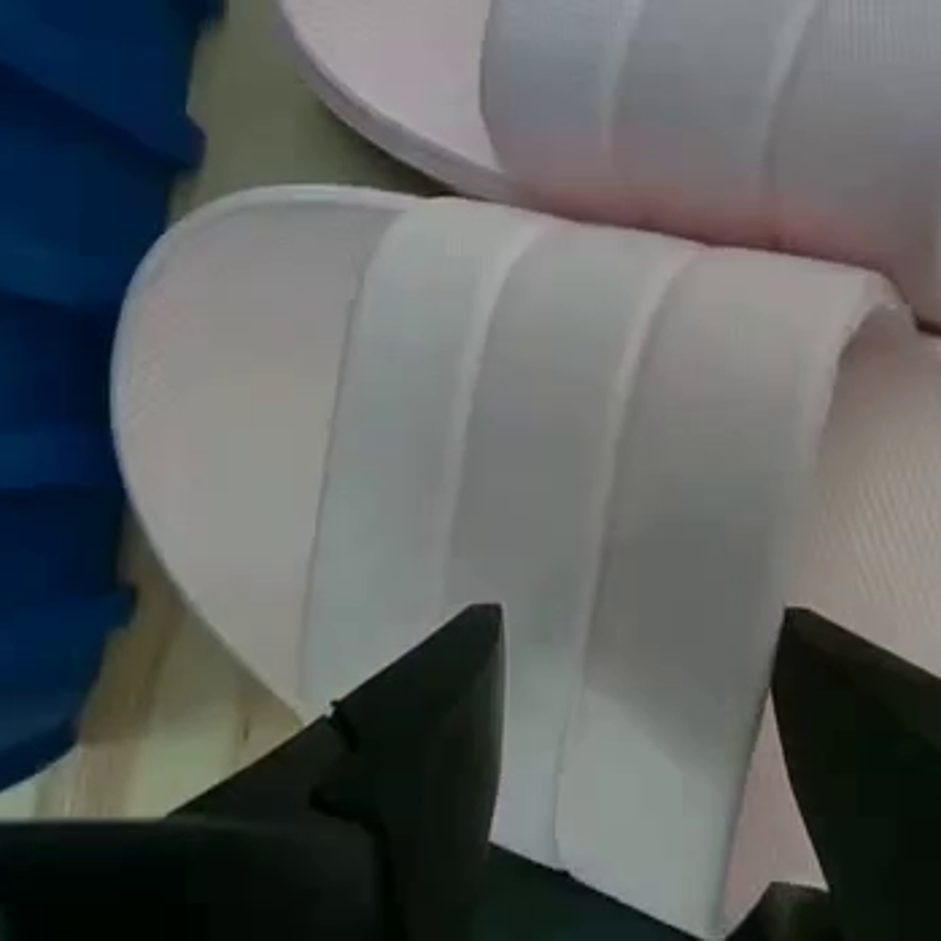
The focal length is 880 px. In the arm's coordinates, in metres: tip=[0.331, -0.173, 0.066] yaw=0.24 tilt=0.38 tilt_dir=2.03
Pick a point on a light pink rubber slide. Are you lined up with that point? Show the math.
Light pink rubber slide: at (626, 430)
Spot straight below the gripper: (641, 642)
Offset right in the picture ~ -0.002 m
Offset up in the picture ~ 0.026 m
Picture right, in the arm's axes = (cos(yaw), sin(yaw)) = (cos(0.24), sin(0.24)) = (0.971, 0.238)
Picture up, in the arm's axes = (-sin(yaw), cos(yaw)) = (-0.238, 0.971)
Move = offset right * picture right + offset up * picture up = -0.002 * (0.971, 0.238) + 0.026 * (-0.238, 0.971) = (-0.008, 0.025) m
New position = tip + move = (0.331, -0.173) + (-0.008, 0.025) = (0.323, -0.148) m
Distance to move = sqrt((-0.008)**2 + 0.025**2) = 0.026 m
Lined up (within 0.02 m)? 0.026 >= 0.02, so no
